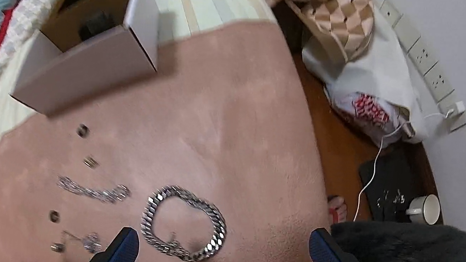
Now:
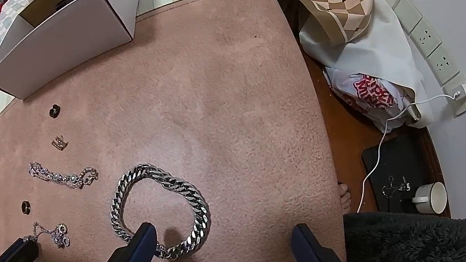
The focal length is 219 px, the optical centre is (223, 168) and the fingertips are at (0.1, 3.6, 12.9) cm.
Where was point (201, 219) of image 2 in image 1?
[219, 230]
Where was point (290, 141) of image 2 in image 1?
[289, 169]
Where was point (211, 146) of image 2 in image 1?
[227, 172]
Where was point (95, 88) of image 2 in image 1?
[123, 115]
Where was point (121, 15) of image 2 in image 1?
[147, 50]
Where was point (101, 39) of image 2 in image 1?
[128, 69]
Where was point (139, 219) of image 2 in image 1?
[168, 230]
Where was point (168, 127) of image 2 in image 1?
[191, 155]
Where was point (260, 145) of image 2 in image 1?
[266, 172]
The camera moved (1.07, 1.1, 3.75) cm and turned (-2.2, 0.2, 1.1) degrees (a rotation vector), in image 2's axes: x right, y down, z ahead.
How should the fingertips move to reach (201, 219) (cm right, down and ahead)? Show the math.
In image 1: (219, 230)
Lens distortion: small
With the camera's turn undone = (219, 230) rotated by (2.2, -0.2, -1.1) degrees = (219, 221)
Shift in x = 219 - 201 = 18 px
Pixels from centre = 219 - 223 = -4 px
Depth = (focal length * move right - pixels from centre * move ahead) / shift = (219 * 1.07 - (-4) * 3.75) / 18 = (234.33 - (-15)) / 18 = 249.33 / 18 = 13.9 cm
Right of the camera = (x - centre x) * depth / focal length = (201 - 223) * 13.9 / 219 = -1.4 cm
Down from the camera = (y - centre y) * depth / focal length = (219 - 168) * 13.9 / 219 = 3.2 cm
Offset = (right, down, depth) - fingertips = (-1.4, 3.2, 13.9) - (0.1, 3.6, 12.9) = (-1.5, -0.4, 1.0) cm
Is that point where the fingertips would close? maybe
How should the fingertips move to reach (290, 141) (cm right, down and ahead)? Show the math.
In image 1: (289, 169)
Lens distortion: too large to triangulate
Depth by eye ≈ 13.7 cm
Right of the camera ≈ 4.3 cm
Down from the camera ≈ -1.8 cm
Offset = (right, down, depth) - fingertips = (4.3, -1.8, 13.7) - (0.1, 3.6, 12.9) = (4.2, -5.4, 0.8) cm
Is that point where the fingertips would close? no
